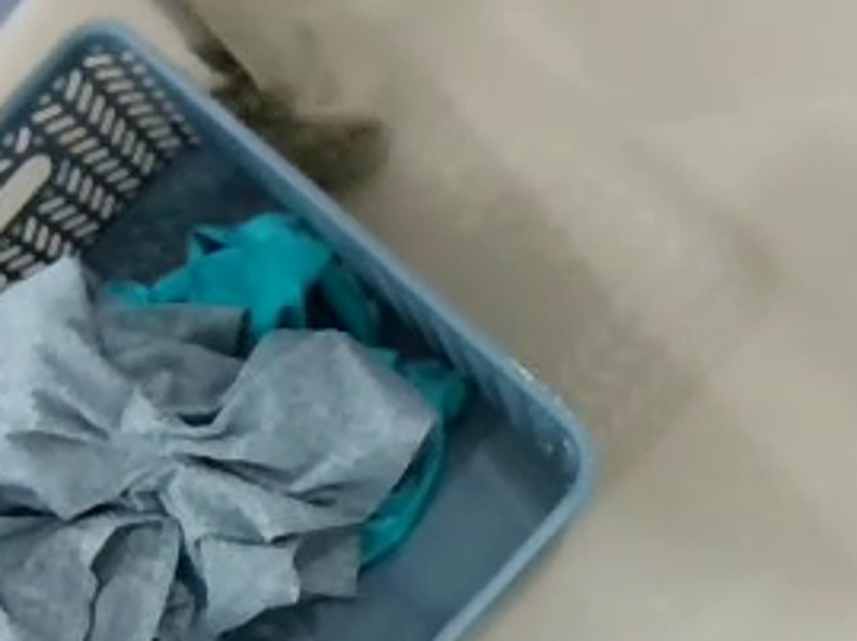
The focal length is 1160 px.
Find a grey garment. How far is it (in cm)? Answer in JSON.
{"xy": [100, 486], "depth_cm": 45.4}
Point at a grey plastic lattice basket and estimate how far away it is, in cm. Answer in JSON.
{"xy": [113, 157], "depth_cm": 57.5}
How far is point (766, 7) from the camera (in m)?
0.536
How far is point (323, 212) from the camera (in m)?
0.457
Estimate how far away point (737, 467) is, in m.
0.508
